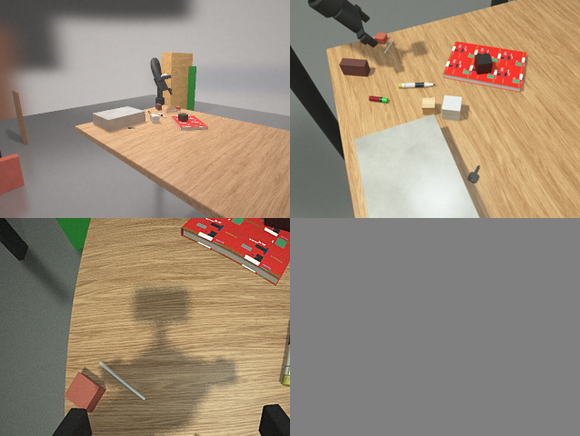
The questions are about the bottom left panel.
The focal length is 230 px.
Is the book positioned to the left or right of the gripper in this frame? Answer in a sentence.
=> Aligning the TCP with the book requires a shift to the right.
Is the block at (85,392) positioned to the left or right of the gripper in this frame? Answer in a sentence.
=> Aligning the TCP with the block at (85,392) requires a shift to the left.
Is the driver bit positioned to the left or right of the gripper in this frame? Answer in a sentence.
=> Aligning the TCP with the driver bit requires a shift to the left.
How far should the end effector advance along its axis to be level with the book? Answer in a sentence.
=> For the fingertips to be even with the book, the arm must advance 20.9 cm.
